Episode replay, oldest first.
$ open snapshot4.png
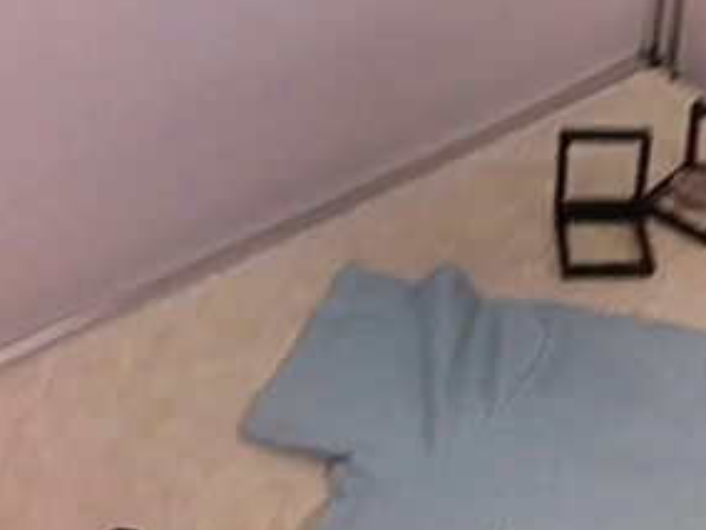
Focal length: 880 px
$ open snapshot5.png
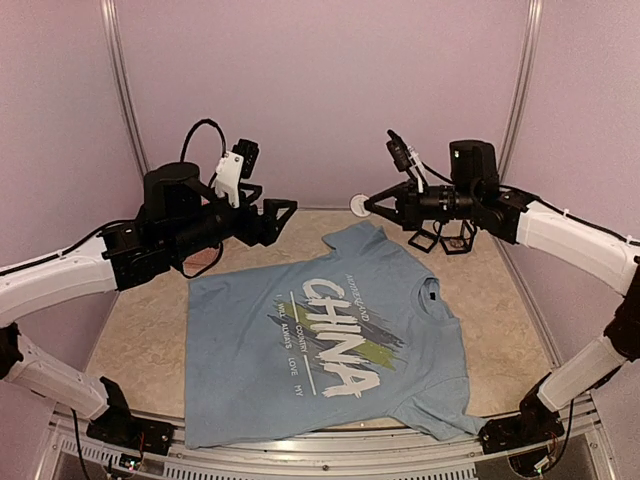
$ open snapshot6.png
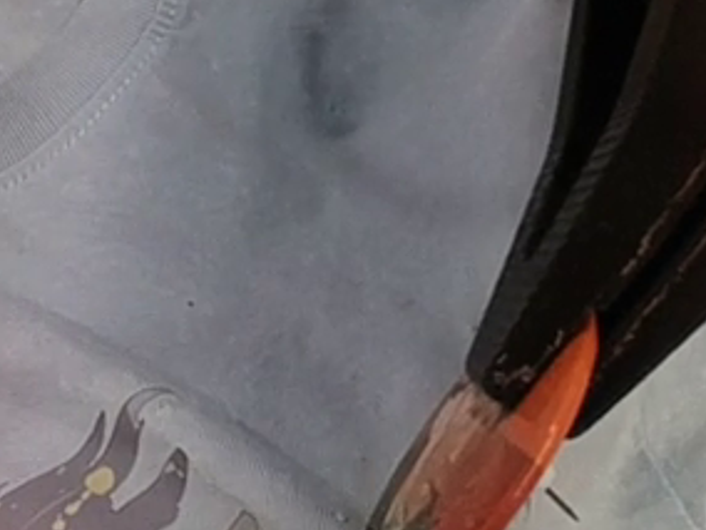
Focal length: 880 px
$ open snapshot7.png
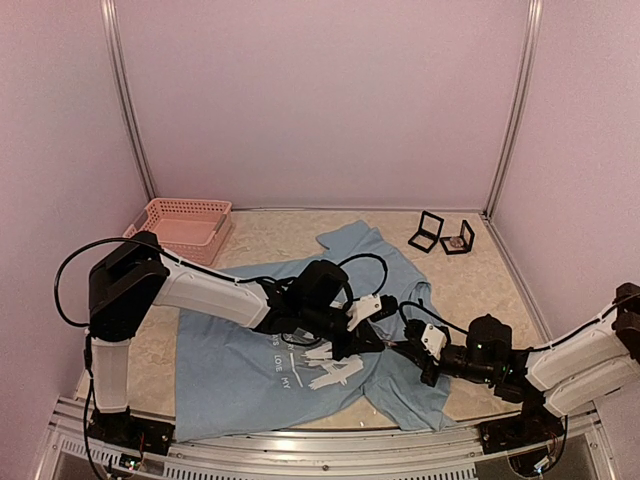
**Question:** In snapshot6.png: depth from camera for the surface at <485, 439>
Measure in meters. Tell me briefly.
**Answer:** Roughly 0.09 meters.

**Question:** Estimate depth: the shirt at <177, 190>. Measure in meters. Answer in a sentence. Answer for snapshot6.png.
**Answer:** Its depth is about 0.19 meters.

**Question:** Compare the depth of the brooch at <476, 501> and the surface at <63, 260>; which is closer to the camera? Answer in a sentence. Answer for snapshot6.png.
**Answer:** The brooch at <476, 501> is in front.

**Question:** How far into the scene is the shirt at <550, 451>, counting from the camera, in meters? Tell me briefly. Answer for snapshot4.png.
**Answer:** Somewhere near 0.51 meters.

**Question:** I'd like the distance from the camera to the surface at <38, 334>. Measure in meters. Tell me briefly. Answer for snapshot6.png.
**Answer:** Roughly 0.17 meters from the viewpoint.

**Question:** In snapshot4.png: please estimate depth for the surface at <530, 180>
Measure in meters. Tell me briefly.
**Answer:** 0.71 meters.

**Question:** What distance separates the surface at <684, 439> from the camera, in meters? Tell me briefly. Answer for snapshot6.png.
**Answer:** About 0.16 meters from the camera.

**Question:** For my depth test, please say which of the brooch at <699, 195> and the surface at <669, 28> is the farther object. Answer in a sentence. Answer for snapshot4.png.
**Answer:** My answer is the surface at <669, 28>.

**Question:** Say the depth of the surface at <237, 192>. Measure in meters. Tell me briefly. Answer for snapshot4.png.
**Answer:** Somewhere near 0.67 meters.

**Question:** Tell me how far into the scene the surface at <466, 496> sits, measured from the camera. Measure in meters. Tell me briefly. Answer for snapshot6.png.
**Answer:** 0.09 meters from the camera.

